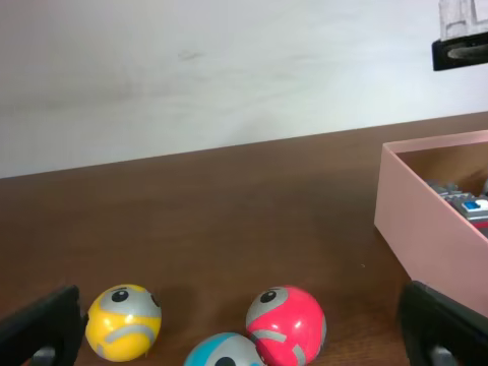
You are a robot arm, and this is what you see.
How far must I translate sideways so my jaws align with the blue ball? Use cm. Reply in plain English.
The left/right displacement of the blue ball relative to the tool tip is 1.1 centimeters to the left.
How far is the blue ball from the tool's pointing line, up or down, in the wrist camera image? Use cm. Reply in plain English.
Looking through the wrist camera, the vertical separation between the gripper's forward line and the blue ball is 11.0 centimeters down.
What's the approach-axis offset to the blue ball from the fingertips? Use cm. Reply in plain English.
Counting only the direction the gripper points, the blue ball is ahead of the jaw tips by 6.7 centimeters.
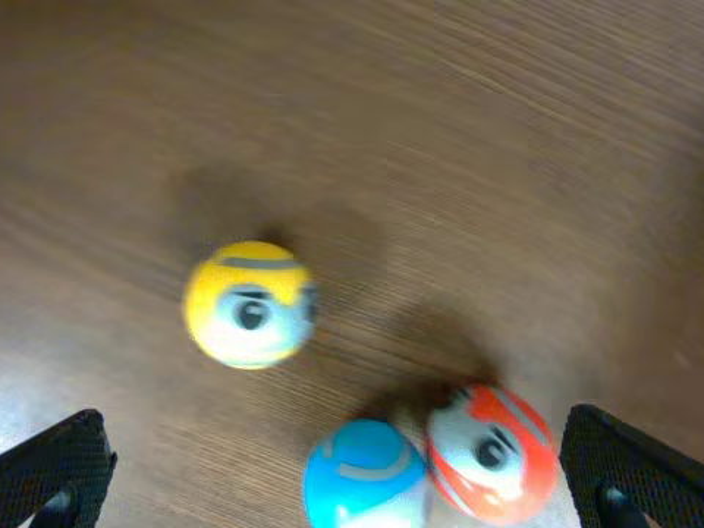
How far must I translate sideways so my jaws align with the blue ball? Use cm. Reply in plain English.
The left/right displacement of the blue ball relative to the tool tip is 1.0 centimeters to the right.
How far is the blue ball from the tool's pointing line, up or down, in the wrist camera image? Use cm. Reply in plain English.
Looking through the wrist camera, the vertical separation between the gripper's forward line and the blue ball is 9.7 centimeters down.
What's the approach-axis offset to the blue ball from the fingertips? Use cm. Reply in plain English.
Counting only the direction the gripper points, the blue ball is ahead of the jaw tips by 7.3 centimeters.
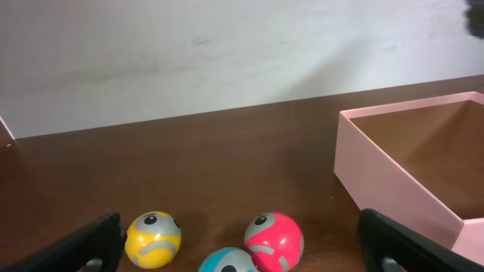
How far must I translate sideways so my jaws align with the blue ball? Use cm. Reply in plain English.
The left/right displacement of the blue ball relative to the tool tip is 1.1 centimeters to the left.
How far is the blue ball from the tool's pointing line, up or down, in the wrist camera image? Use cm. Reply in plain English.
Looking through the wrist camera, the vertical separation between the gripper's forward line and the blue ball is 11.0 centimeters down.
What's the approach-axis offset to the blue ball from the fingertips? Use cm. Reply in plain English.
Counting only the direction the gripper points, the blue ball is ahead of the jaw tips by 6.7 centimeters.
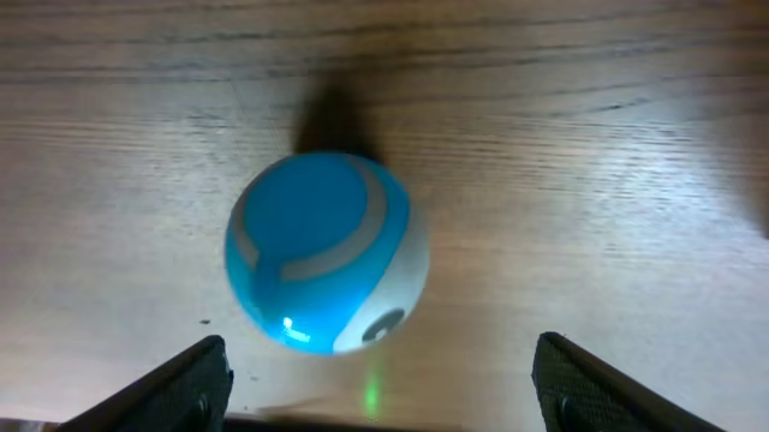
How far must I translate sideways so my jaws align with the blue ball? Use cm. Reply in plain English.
The left/right displacement of the blue ball relative to the tool tip is 1.3 centimeters to the left.
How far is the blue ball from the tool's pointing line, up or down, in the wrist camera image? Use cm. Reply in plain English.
Looking through the wrist camera, the vertical separation between the gripper's forward line and the blue ball is 2.5 centimeters up.
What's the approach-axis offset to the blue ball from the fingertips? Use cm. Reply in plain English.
Counting only the direction the gripper points, the blue ball is ahead of the jaw tips by 1.0 centimeters.
